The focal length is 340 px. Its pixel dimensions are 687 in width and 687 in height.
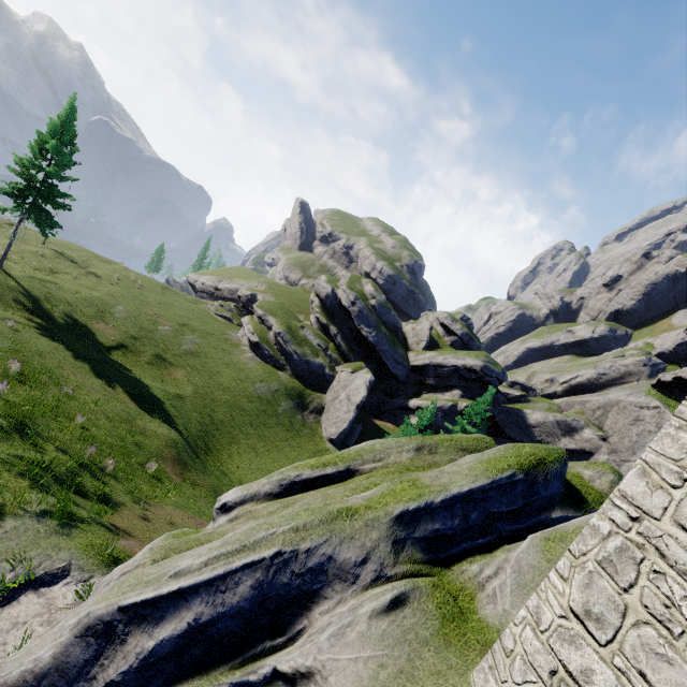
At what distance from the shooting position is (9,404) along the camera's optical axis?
15.6 metres

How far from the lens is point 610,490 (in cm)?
776

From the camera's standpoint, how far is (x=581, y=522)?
19.9ft

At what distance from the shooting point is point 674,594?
10.3 ft

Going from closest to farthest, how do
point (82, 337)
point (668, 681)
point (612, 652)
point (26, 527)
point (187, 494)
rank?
point (668, 681) → point (612, 652) → point (26, 527) → point (187, 494) → point (82, 337)

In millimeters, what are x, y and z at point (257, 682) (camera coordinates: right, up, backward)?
(-1316, -5157, -5230)

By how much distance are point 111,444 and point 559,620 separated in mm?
20874

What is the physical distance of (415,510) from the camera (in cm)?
612

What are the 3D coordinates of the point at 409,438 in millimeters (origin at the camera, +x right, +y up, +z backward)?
(1644, -2366, -8555)

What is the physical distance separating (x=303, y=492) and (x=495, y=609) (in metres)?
4.19

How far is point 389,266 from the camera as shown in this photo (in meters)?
68.6

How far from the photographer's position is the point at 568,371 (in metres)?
52.4

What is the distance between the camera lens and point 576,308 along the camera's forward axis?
77312mm

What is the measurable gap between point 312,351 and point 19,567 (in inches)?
1462

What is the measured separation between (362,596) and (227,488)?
2218 centimetres

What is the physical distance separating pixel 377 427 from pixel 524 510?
36.3m

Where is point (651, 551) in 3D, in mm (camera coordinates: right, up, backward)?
(3036, -2050, -3391)

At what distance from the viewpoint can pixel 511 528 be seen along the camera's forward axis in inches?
257

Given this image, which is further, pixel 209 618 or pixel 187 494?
pixel 187 494

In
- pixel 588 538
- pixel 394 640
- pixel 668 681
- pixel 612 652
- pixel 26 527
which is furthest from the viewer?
pixel 26 527

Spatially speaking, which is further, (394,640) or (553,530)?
(553,530)

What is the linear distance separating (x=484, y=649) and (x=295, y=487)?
14.4 feet

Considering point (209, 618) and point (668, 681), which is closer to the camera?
point (668, 681)
